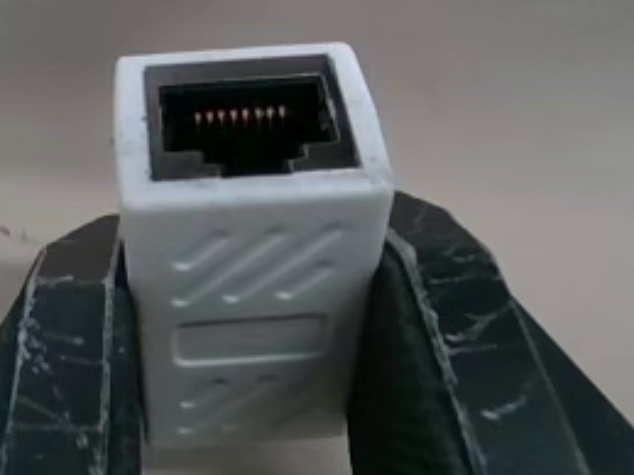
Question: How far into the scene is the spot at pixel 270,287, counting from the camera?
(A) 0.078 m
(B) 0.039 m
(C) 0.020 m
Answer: A

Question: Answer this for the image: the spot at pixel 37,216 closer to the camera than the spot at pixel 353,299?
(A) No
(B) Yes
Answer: A

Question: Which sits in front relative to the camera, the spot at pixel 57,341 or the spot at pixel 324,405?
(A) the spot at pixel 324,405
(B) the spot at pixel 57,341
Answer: B

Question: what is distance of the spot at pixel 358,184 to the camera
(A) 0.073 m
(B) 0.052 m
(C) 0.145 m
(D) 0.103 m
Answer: A

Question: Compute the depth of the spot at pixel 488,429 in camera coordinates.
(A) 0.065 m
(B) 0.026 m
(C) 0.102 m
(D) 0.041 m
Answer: A

